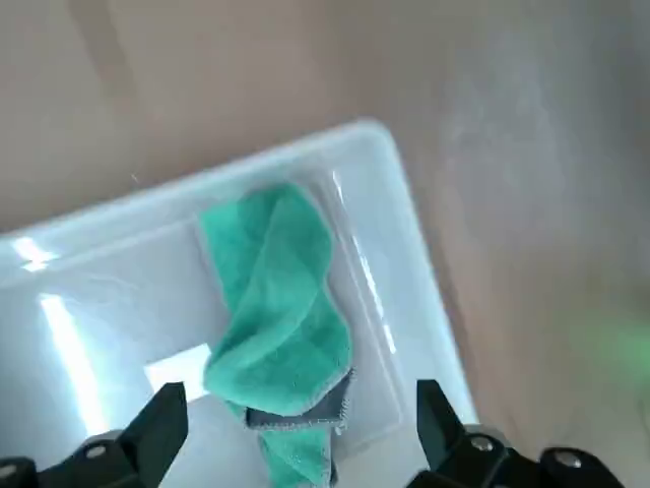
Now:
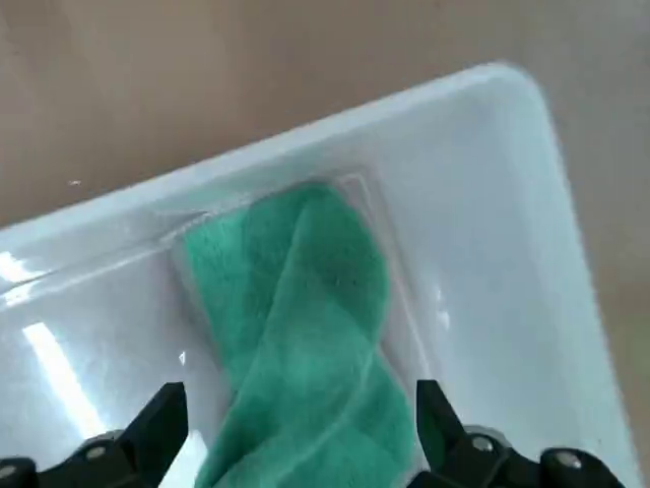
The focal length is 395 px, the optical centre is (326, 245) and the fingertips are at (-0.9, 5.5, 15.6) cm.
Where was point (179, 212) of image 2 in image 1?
[201, 200]
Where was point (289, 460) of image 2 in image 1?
[261, 351]
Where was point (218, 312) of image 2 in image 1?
[223, 265]
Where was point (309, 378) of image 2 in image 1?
[278, 304]
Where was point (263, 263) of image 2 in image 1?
[252, 234]
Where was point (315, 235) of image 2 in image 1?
[287, 217]
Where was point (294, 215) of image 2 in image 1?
[272, 204]
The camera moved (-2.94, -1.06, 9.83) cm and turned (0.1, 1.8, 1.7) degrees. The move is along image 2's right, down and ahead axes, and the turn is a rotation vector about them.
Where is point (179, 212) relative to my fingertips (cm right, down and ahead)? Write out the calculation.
Match in image 1: (201, 200)
Lens distortion: small
Corrected for the turn = (201, 200) rotated by (-0.1, -1.8, -1.7) degrees = (186, 204)
Parallax in y = 204 - 212 = -8 px, too small to triangulate
Depth by eye ≈ 15.4 cm
Right of the camera = (x - centre x) × depth / focal length = (179 - 326) × 15.4 / 395 = -5.7 cm
Down from the camera = (y - centre y) × depth / focal length = (212 - 245) × 15.4 / 395 = -1.3 cm
From the fingertips = (right, down, depth) - fingertips = (-5.7, -1.3, 15.4) - (-0.9, 5.5, 15.6) = (-4.8, -6.8, -0.2) cm
Between the fingers? no
